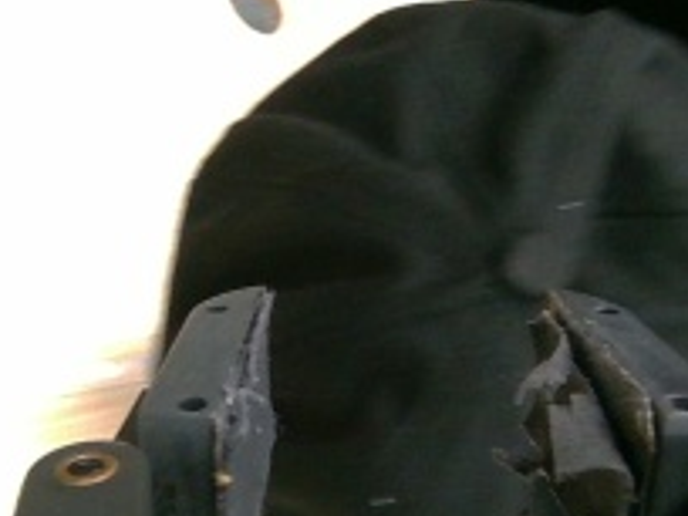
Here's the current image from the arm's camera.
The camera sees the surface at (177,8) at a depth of 0.46 m.
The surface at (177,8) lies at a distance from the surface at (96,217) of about 0.16 m.
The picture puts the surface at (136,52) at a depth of 0.43 m.
